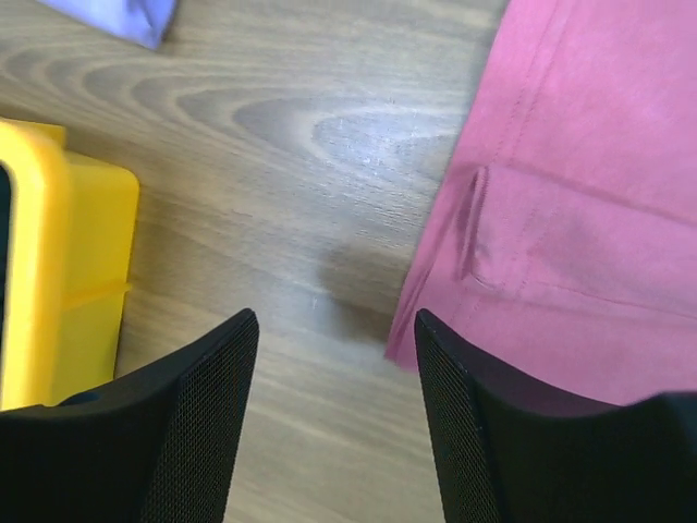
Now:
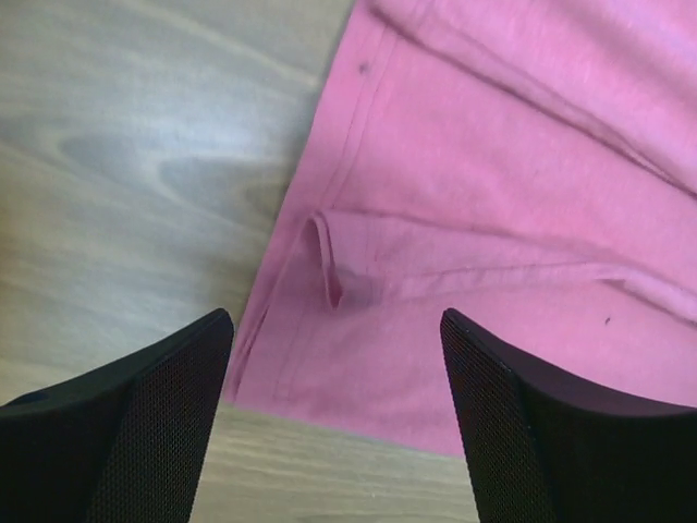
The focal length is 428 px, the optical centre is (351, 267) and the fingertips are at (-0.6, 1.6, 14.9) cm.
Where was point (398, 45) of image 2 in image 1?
out of view
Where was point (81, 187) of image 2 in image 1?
[248, 153]
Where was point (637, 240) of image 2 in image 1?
out of view
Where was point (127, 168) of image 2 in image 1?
[285, 131]
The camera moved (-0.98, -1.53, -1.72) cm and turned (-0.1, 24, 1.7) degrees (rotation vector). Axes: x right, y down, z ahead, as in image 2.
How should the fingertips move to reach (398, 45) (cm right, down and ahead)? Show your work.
Match in image 1: out of view, so can't triangulate
Estimated depth: about 17.2 cm
Right of the camera = (x - centre x) * depth / focal length = (398 - 351) * 17.2 / 428 = 1.9 cm
Down from the camera = (y - centre y) * depth / focal length = (45 - 267) * 17.2 / 428 = -8.9 cm
From the fingertips = (right, down, depth) - fingertips = (1.9, -8.9, 17.2) - (-0.6, 1.6, 14.9) = (2.5, -10.5, 2.3) cm
If I closed now, would that point be between the fingertips? no
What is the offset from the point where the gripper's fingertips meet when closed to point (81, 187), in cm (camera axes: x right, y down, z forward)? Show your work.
Match in image 1: (248, 153)
Lens distortion: small
Without the rotation = (248, 153) rotated by (0.1, -24, -1.7) degrees = (17, 133)
Disparity in x = 17 - 81 = -64 px
Pixels from centre = 17 - 351 = -334 px
Depth = (focal length * move right - pixels from centre * move ahead) / disparity = (428 * (-0.98) - (-334) * (-1.72)) / (-64) = (-419.44 - 574.48) / (-64) = -993.92 / (-64) = 15.5 cm
Right of the camera = (x - centre x) * depth / focal length = (81 - 351) * 15.5 / 428 = -9.8 cm
Down from the camera = (y - centre y) * depth / focal length = (187 - 267) * 15.5 / 428 = -2.9 cm
From the fingertips = (right, down, depth) - fingertips = (-9.8, -2.9, 15.5) - (-0.6, 1.6, 14.9) = (-9.2, -4.5, 0.6) cm
If I closed now, would that point be between the fingertips? no
